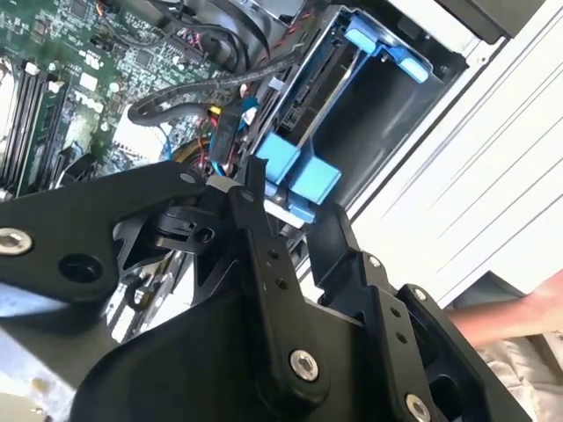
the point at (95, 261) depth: 2.7 inches
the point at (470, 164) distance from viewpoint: 14.5 inches
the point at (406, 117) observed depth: 8.1 inches
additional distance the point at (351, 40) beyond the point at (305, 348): 4.0 inches
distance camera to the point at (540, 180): 14.7 inches
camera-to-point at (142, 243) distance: 4.0 inches
